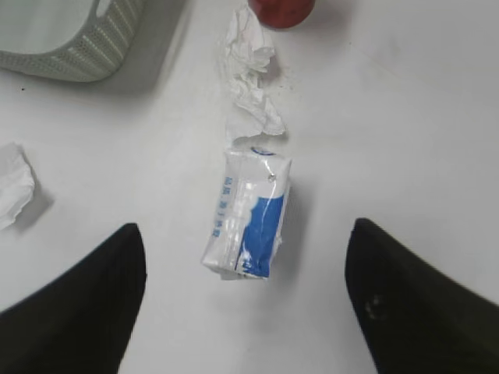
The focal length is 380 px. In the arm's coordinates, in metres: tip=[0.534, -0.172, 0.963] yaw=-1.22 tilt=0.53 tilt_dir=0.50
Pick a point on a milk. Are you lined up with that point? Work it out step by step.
Milk: pixel (248, 214)
Spot straight below the gripper: (257, 235)
Error right in the image ≈ -0.004 m
Error up in the image ≈ 0.011 m
Image right, in the arm's axes = (cos(yaw), sin(yaw)) = (cos(-1.22), sin(-1.22)) = (0.344, -0.939)
Image up, in the arm's axes = (-sin(yaw), cos(yaw)) = (0.939, 0.344)
Move = error right × image right + error up × image up = -0.004 × (0.344, -0.939) + 0.011 × (0.939, 0.344) = (0.009, 0.008) m
New position = tip + move = (0.534, -0.172) + (0.009, 0.008) = (0.543, -0.164) m
Distance to move = √(0.009² + 0.008²) = 0.012 m
Lined up (within 0.02 m)? 0.012 < 0.02, so yes
